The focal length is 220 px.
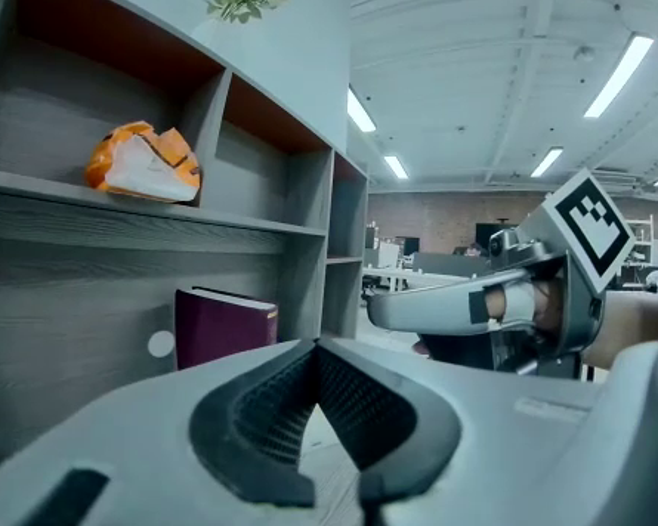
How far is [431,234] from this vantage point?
15.162ft

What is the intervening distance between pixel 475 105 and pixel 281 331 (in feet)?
10.518

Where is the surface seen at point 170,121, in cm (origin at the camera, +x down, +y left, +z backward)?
(-22.7, 25.7, -26.7)

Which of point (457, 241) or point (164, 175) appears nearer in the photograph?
point (164, 175)

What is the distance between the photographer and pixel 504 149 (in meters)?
2.843

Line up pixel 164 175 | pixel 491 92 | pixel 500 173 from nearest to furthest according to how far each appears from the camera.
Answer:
pixel 164 175, pixel 491 92, pixel 500 173

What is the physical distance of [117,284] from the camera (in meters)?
0.242

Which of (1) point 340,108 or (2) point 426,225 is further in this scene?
(2) point 426,225

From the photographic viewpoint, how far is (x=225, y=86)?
0.736 ft

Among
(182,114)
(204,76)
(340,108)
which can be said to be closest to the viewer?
(204,76)

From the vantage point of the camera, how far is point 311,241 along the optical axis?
0.518m

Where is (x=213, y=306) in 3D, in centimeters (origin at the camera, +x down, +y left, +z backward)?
(6.3, 15.7, -28.3)

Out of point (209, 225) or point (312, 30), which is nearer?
point (209, 225)

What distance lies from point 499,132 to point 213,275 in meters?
3.904

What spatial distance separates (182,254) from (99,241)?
5.30 inches

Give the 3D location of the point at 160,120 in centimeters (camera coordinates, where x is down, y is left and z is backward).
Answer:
(-22.3, 26.6, -25.2)

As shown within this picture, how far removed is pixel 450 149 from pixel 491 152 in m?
0.740

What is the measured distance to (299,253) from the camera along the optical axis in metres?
0.534

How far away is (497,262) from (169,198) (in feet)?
1.001

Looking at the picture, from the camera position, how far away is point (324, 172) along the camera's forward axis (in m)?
0.497

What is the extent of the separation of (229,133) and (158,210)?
0.911 ft

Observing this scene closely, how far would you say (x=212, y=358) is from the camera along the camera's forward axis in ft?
0.957

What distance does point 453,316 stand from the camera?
13.6 centimetres
